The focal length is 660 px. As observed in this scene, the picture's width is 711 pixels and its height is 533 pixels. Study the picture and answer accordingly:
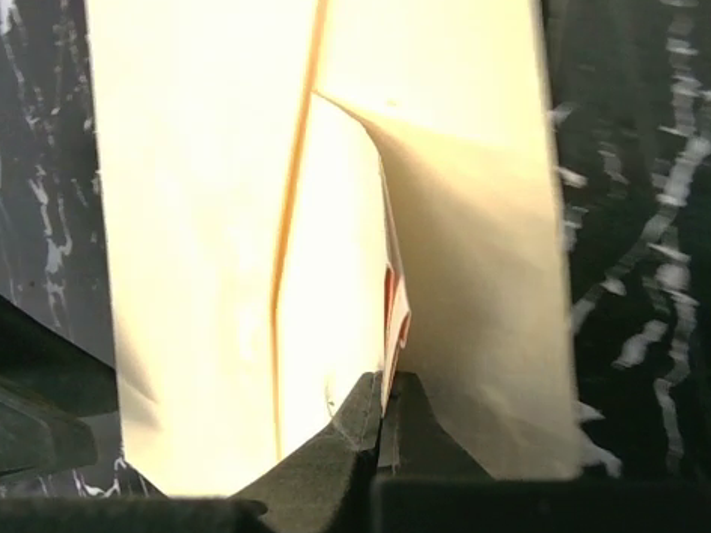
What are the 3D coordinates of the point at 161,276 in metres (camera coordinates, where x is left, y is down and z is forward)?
(0.060, 0.003, 0.213)

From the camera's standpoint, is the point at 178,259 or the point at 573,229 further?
the point at 178,259

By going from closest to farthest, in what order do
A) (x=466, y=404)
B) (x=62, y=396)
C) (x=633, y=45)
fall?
(x=633, y=45), (x=466, y=404), (x=62, y=396)

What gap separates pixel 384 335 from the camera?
0.478 feet

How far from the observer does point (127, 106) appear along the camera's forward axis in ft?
0.67

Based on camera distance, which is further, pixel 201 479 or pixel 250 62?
pixel 201 479

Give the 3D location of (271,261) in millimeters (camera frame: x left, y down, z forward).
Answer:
(21, -1, 173)

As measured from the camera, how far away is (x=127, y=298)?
0.23 meters

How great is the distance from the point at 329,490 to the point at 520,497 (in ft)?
0.16

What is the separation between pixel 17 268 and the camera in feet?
1.00

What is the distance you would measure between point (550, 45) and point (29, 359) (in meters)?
0.22

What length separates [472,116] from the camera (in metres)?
0.12

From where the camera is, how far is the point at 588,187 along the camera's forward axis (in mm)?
110

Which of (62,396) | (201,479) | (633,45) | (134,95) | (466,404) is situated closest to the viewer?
(633,45)

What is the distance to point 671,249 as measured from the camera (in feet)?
0.34

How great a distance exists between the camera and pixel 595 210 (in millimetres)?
110

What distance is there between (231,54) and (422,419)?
0.339 feet

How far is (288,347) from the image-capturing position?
0.18 metres

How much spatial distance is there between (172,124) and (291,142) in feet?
0.16

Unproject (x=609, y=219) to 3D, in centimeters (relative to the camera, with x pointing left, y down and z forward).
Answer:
(-4.3, -0.8, 10.8)

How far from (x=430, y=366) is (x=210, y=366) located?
0.09m

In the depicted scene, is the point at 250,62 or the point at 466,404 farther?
the point at 250,62

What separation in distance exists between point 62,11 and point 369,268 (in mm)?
140
